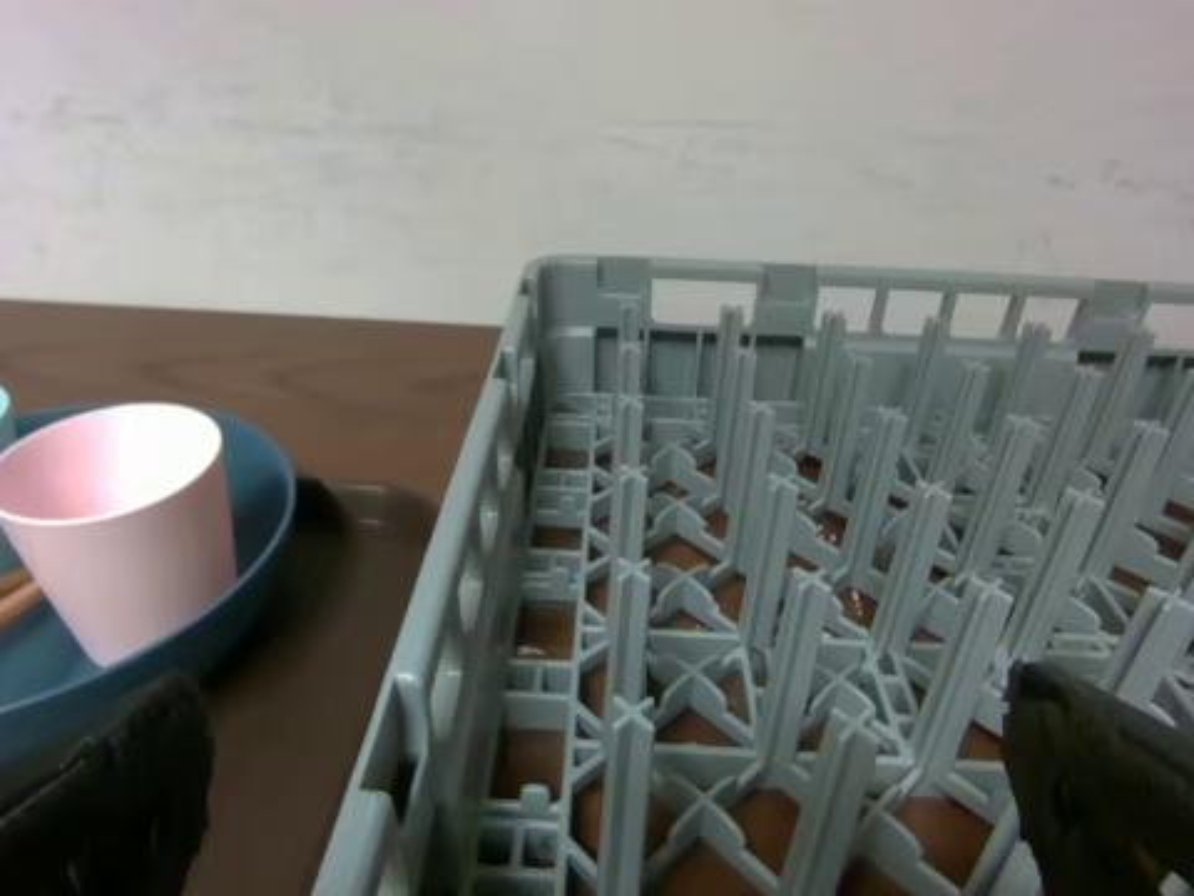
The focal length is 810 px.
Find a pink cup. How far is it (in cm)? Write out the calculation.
Location: (108, 486)
Endpoints: (70, 419), (200, 613)
Size in pixels = sqrt((200 - 70)**2 + (613 - 419)**2) = 234 px
True size ~ 8.9 cm
Depth = focal length * true size / size in pixels = 810 * 8.9 / 234 = 30.8 cm
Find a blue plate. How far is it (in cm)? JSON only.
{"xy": [13, 710], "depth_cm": 23.7}
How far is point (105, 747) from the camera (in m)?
0.078
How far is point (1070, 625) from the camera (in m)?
0.343
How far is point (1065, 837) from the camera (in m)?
0.078
